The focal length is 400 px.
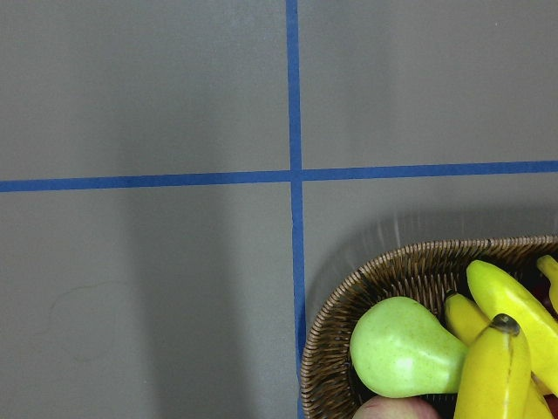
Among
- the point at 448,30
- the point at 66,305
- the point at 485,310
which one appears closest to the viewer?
the point at 485,310

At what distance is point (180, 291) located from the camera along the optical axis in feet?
1.19

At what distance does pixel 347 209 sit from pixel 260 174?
83 mm

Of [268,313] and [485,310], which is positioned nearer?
[485,310]

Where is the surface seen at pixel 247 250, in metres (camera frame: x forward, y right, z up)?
(0.360, -0.029, -0.038)

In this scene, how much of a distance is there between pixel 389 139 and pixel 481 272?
5.18 inches

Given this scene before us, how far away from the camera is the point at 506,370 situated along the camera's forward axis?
23.8cm

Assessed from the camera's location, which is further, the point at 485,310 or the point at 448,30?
the point at 448,30

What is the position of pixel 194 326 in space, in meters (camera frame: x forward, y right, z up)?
(0.366, -0.077, -0.108)

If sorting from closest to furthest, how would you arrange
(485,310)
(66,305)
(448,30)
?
(485,310)
(448,30)
(66,305)

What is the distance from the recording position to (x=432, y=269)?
13.46 inches

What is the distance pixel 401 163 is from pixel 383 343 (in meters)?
0.15

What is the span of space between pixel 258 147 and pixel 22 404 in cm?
32.6

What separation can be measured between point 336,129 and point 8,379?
379 mm

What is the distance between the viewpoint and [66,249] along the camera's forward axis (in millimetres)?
363

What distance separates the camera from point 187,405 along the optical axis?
37.1 cm

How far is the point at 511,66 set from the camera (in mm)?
345

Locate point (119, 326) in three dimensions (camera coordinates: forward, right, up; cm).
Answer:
(36.7, -14.6, -10.8)

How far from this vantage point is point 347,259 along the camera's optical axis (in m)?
0.36

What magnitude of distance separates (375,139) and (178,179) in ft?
0.58

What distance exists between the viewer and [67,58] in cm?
35.0

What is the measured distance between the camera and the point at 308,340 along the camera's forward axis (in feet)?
1.06

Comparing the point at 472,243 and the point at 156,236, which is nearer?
the point at 472,243
